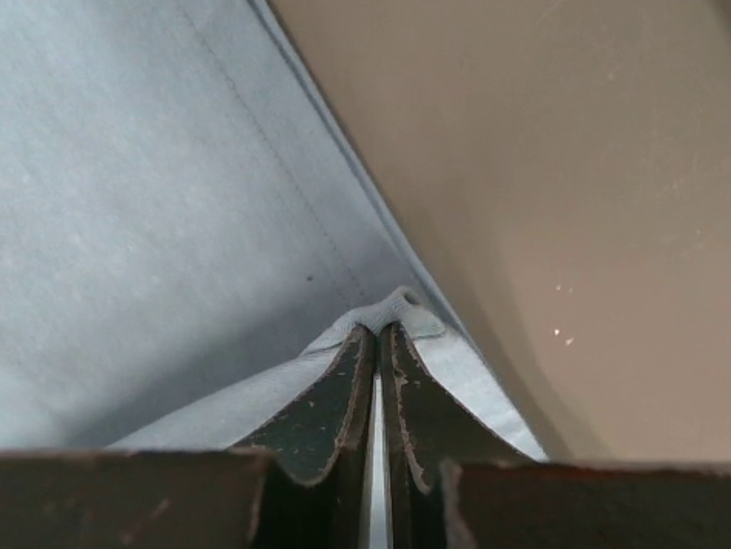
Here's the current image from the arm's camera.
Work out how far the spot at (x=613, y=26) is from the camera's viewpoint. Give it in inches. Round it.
6
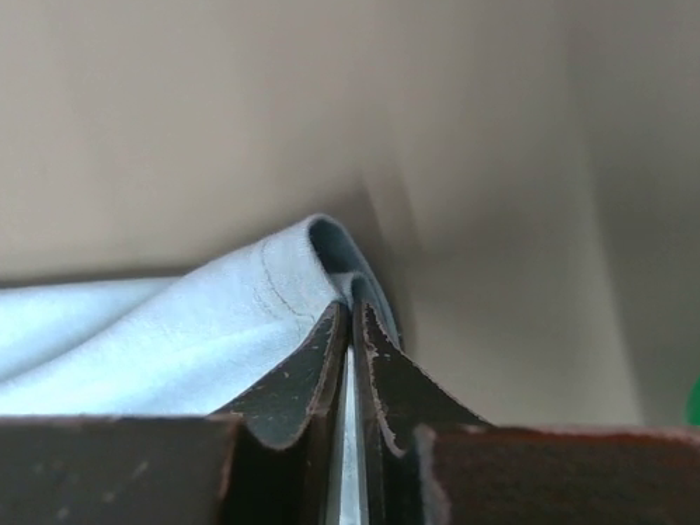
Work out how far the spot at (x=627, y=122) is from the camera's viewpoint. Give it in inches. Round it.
5
